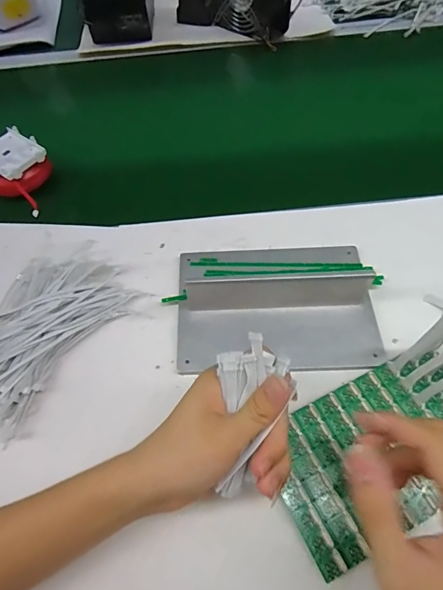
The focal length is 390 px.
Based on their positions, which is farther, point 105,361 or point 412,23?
point 412,23

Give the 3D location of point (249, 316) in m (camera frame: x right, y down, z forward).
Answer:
(0.028, 0.021, 0.396)

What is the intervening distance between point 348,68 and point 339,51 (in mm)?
36

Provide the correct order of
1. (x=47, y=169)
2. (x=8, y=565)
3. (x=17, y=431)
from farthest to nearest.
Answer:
(x=47, y=169) > (x=17, y=431) > (x=8, y=565)

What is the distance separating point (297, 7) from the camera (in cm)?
75.5

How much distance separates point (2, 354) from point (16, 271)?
10.8cm

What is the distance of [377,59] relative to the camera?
73.3 cm

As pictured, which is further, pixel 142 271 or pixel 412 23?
pixel 412 23

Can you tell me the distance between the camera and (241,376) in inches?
10.38

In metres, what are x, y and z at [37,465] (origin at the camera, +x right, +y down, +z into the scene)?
(-0.164, 0.151, 0.348)

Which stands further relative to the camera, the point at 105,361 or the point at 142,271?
the point at 142,271

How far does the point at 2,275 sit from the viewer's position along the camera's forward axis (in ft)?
1.378

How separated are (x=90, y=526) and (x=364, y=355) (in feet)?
0.888

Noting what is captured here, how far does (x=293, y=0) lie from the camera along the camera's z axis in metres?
0.773

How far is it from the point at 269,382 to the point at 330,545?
14.6 centimetres

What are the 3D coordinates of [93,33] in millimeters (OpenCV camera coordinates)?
(-239, -490, 693)

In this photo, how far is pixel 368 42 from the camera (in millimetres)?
713

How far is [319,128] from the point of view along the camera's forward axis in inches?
32.32

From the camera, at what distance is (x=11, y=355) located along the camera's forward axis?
0.356 m

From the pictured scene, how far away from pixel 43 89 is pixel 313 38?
0.632 meters

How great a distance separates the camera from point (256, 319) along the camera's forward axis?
39.4 cm

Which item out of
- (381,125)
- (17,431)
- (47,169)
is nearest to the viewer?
(17,431)

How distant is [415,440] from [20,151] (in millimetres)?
513
